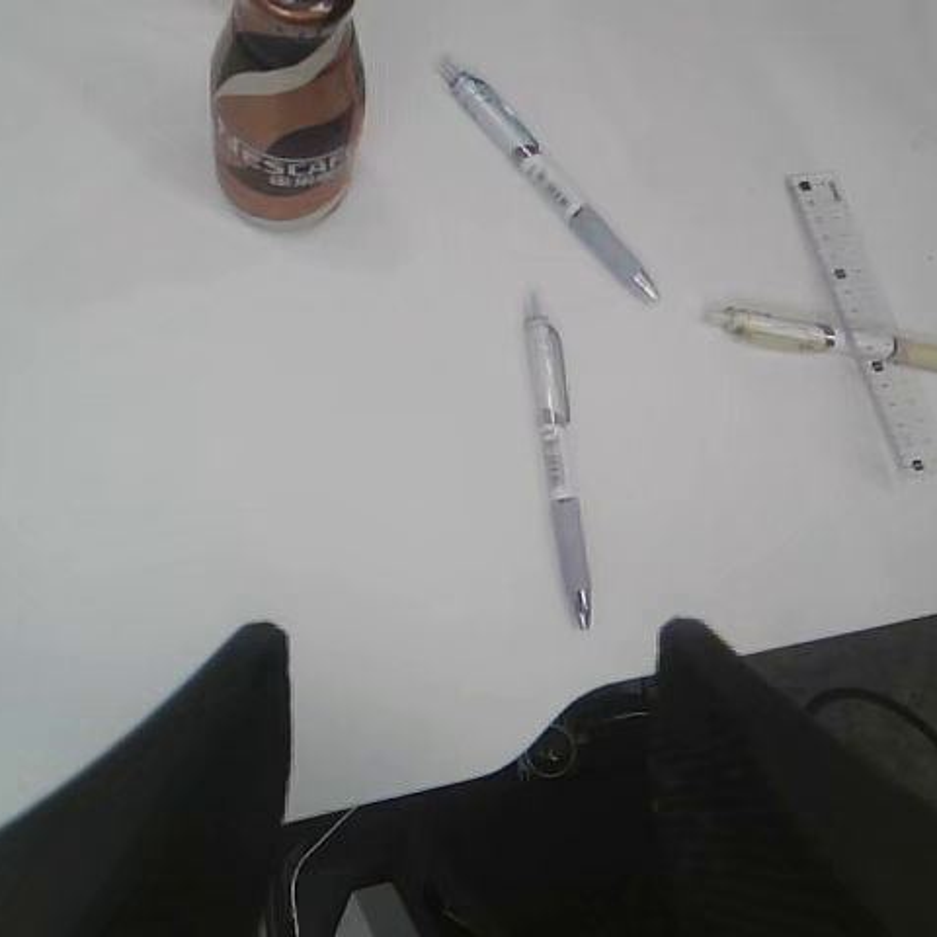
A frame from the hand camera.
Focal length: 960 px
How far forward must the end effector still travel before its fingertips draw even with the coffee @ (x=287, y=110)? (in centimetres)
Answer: 24.8
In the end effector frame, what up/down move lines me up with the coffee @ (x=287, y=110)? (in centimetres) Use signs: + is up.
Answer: 5.9
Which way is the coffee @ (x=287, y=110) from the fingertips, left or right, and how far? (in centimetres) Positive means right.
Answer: -6.2
